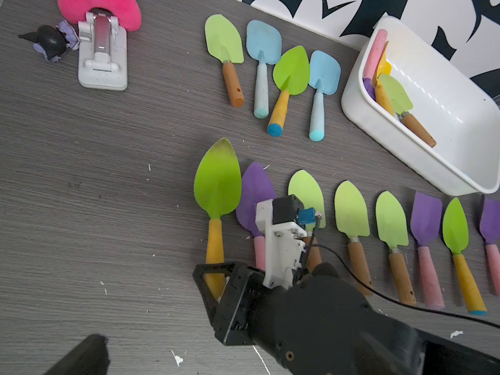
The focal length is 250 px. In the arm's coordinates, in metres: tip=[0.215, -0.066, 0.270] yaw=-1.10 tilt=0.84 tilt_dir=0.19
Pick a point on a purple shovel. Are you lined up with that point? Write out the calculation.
Purple shovel: pixel (255, 193)
Going straight down, the gripper lands at: (166, 313)
Gap right in the image ≈ 0.123 m
Gap up in the image ≈ 0.163 m
Image right, in the arm's axes = (cos(yaw), sin(yaw)) = (cos(-1.10), sin(-1.10)) = (0.454, -0.891)
Image up, in the arm's axes = (-sin(yaw), cos(yaw)) = (0.891, 0.454)
Move = gap right × image right + gap up × image up = 0.123 × (0.454, -0.891) + 0.163 × (0.891, 0.454) = (0.201, -0.036) m
New position = tip + move = (0.215, -0.066) + (0.201, -0.036) = (0.416, -0.102) m
Distance to move = √(0.201² + (-0.036)²) = 0.204 m
Lined up (within 0.02 m)? 0.204 ≥ 0.02, so no
